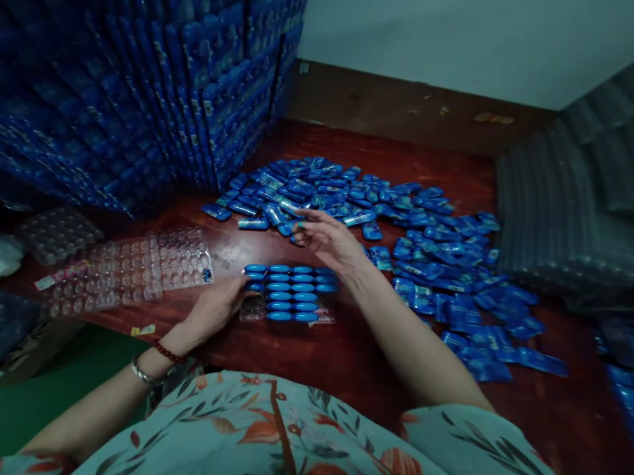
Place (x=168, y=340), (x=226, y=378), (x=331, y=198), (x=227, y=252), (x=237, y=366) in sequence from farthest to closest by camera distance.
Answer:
(x=331, y=198) > (x=227, y=252) > (x=237, y=366) > (x=226, y=378) > (x=168, y=340)

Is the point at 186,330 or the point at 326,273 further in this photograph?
the point at 326,273

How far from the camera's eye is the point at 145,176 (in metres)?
0.356

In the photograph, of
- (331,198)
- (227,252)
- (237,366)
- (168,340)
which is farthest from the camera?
(331,198)

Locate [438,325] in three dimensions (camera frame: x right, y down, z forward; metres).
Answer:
(0.212, 0.217, 0.493)

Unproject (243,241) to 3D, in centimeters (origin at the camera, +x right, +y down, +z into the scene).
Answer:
(-15.6, 1.3, 46.0)

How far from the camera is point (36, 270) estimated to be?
284 millimetres

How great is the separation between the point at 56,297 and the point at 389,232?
2.290ft

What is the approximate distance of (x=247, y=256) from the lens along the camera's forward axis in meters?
0.442

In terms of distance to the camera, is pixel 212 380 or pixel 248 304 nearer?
pixel 212 380

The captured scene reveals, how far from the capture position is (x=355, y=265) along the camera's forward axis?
0.325 m

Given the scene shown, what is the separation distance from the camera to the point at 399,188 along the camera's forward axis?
0.642m

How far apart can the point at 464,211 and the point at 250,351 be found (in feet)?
2.165

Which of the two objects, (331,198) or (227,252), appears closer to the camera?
(227,252)

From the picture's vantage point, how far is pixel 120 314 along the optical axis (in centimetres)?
30.6

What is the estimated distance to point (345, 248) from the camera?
317mm

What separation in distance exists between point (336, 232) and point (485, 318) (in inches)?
16.75

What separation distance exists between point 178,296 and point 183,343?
12.9 cm

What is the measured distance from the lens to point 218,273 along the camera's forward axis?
1.321 ft

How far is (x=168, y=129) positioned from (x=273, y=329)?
0.503 meters

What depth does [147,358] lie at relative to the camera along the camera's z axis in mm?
239

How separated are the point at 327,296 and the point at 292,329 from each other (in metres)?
0.102

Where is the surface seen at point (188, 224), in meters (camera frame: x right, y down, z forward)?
(-0.278, -0.038, 0.433)
